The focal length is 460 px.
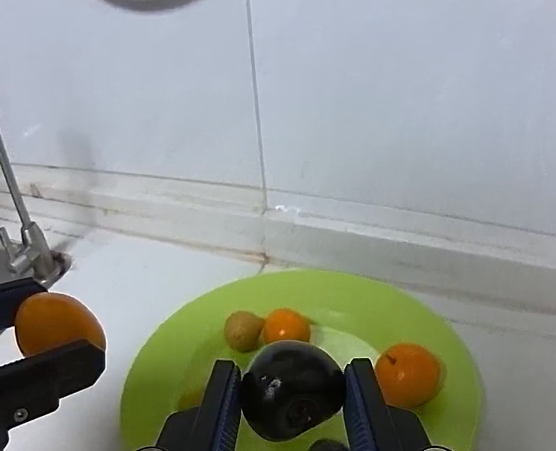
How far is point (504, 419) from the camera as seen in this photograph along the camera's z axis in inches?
9.59

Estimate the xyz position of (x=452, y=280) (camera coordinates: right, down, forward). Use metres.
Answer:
(0.137, 0.043, 0.340)

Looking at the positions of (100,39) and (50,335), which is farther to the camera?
(100,39)

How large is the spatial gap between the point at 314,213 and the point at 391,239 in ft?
0.23

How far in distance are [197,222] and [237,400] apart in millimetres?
318

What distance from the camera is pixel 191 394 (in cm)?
27.7

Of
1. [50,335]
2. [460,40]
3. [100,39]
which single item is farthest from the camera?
[100,39]

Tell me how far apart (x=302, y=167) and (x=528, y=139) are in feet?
0.57

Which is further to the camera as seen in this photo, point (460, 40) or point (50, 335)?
point (460, 40)

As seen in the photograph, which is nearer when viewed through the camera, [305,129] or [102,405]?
[102,405]

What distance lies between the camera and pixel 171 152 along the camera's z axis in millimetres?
407

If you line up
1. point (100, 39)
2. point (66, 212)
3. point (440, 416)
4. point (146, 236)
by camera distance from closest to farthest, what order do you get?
1. point (440, 416)
2. point (100, 39)
3. point (146, 236)
4. point (66, 212)

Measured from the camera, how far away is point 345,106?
1.051ft

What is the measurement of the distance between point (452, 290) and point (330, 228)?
0.11 metres

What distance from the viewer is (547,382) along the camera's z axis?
0.857ft

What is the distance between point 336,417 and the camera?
258 millimetres

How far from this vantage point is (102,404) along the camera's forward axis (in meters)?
0.28

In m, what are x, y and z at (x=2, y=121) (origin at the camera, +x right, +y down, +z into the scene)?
(-0.341, -0.132, 0.487)

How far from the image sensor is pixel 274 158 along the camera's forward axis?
14.47 inches

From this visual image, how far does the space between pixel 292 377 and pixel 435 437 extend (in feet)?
0.53

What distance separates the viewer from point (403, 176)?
1.085 ft

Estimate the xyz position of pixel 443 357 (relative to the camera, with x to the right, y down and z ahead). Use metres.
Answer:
(0.106, 0.084, 0.271)

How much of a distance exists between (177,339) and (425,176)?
0.697 feet
